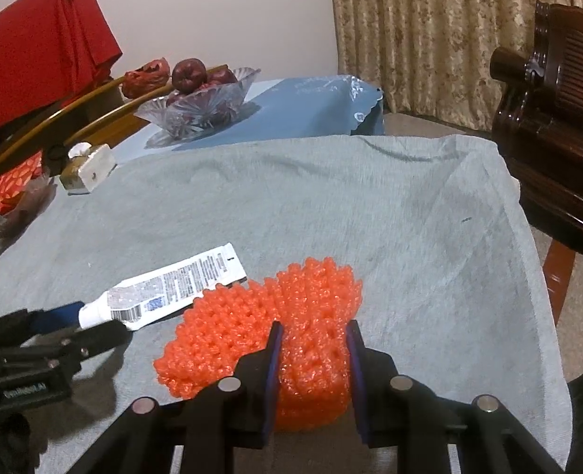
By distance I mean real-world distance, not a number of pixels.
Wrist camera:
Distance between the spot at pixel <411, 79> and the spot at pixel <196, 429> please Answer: Roughly 222.2 centimeters.
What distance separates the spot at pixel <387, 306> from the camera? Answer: Roughly 15.8 centimeters.
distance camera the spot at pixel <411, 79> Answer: Roughly 172.5 centimeters.
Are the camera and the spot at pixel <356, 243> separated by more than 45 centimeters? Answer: No.
